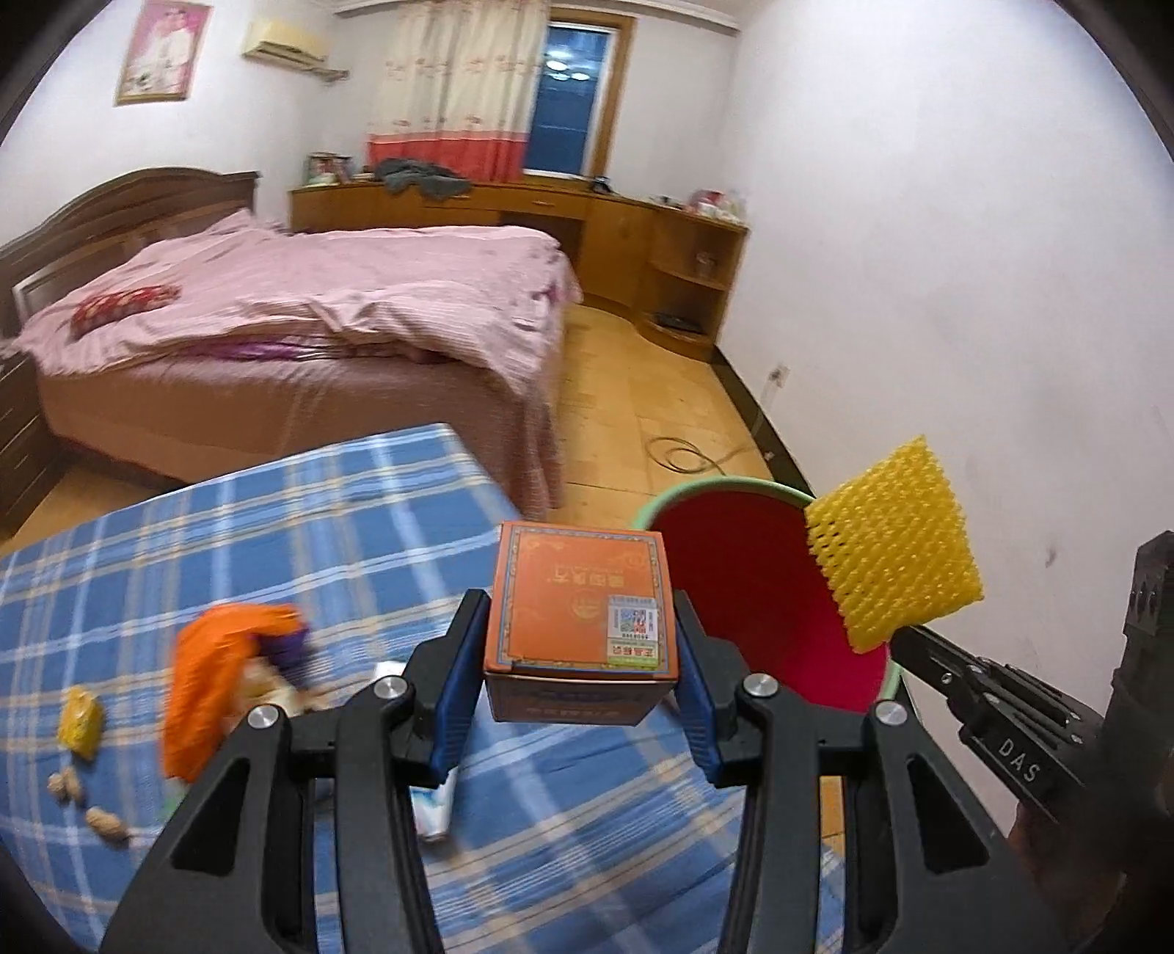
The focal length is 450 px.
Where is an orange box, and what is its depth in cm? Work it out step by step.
Location: (580, 643)
Edges: (488, 620), (675, 626)
Span in pixels = √((675 - 488)² + (626 - 620)²) = 187 px
True span ≈ 4.3 cm
Depth = focal length · true span / span in pixels = 450 · 4.3 / 187 = 10.3 cm
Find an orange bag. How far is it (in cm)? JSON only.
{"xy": [213, 647], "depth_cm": 14.2}
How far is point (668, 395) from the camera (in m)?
1.967
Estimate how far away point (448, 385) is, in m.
0.764
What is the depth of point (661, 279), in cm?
251.0
